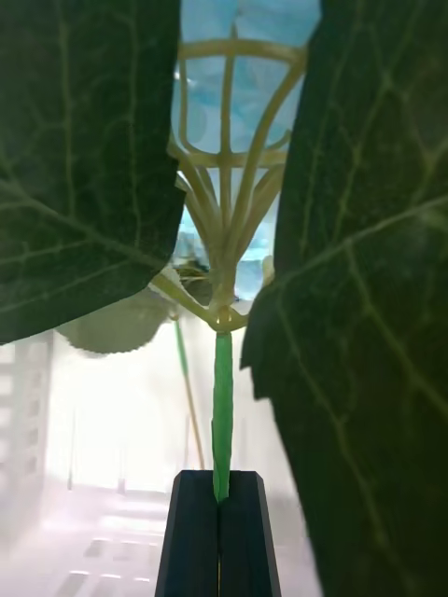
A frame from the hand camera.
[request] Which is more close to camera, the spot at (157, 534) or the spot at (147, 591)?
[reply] The spot at (147, 591).
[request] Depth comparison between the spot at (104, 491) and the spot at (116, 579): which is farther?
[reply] The spot at (104, 491).
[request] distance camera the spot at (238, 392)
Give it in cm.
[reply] 32.5 centimetres.
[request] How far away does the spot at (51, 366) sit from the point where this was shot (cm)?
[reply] 34.2 centimetres.
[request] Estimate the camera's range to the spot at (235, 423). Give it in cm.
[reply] 32.5 centimetres.
